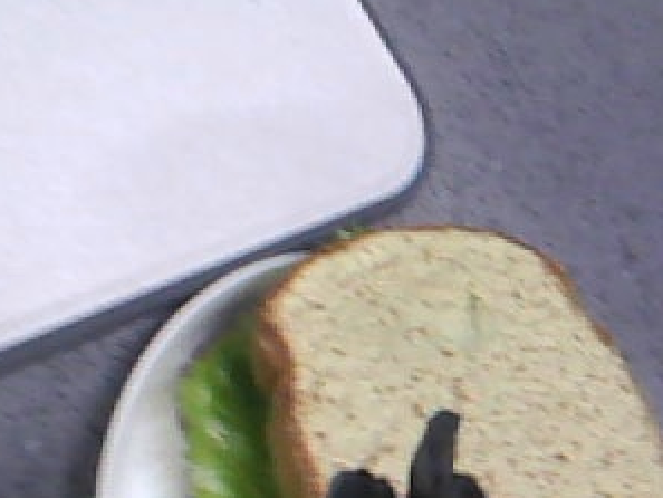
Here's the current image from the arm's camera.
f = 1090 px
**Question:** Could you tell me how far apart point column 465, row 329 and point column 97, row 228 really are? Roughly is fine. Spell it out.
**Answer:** one hundred seven millimetres

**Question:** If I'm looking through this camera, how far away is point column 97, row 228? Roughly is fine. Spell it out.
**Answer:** three hundred fifteen millimetres

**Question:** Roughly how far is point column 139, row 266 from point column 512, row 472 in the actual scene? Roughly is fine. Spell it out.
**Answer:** one hundred twenty millimetres

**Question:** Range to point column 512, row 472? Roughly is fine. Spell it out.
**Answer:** two hundred seventy-eight millimetres

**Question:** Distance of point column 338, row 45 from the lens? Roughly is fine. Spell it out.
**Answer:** three hundred ninety-nine millimetres

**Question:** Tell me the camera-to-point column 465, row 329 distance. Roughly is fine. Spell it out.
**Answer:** two hundred ninety-four millimetres

